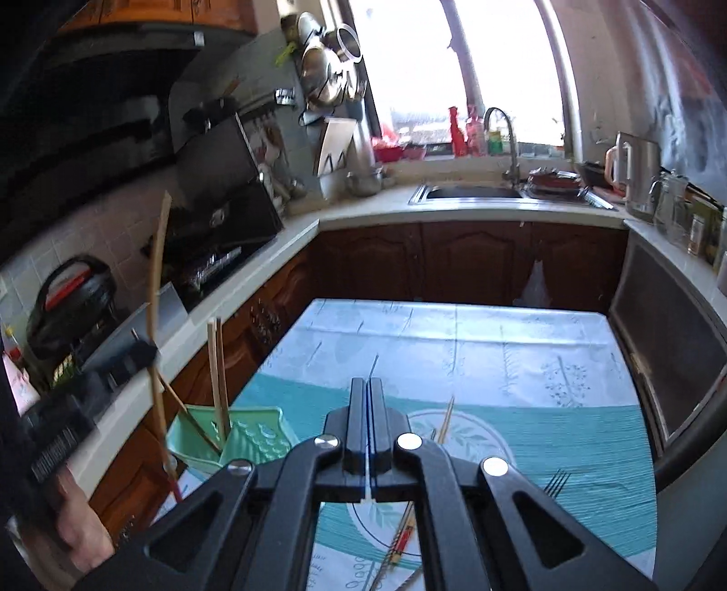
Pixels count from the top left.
**Question:** Answer this for the image: the spot at <365, 323> closer to the camera than the spot at <212, 157>?
**Answer:** yes

**Question:** What depth does the camera see the spot at <178, 292> at (millimeters)? Tell me briefly.
**Answer:** Somewhere near 599 millimetres.

**Question:** Give me the depth of the spot at <366, 272>. (in millimeters) Answer in a sentence.
**Answer:** The spot at <366, 272> sits about 981 millimetres away.

**Question:** Checking: how far is the spot at <439, 147> from the spot at <212, 157> (millimeters)? Tell me briefly.
**Answer:** Around 1038 millimetres, point to point.

**Question:** What's nearer the camera in this picture, the spot at <439, 147> or the spot at <571, 365>? Answer in a sentence.
**Answer:** The spot at <571, 365> is the nearer one.

**Question:** Find the depth of the spot at <455, 379>. (in millimeters) Tell me briefly.
**Answer:** Close to 396 millimetres.

**Question:** Could you work out the distance between the spot at <571, 365> and the spot at <366, 272> (millimeters)? Tell me briefly.
**Answer:** About 741 millimetres, straight-line.

**Question:** Between the spot at <455, 379> and the spot at <365, 323>, what's the distance (millimeters)? Tell me briefly.
**Answer:** roughly 227 millimetres

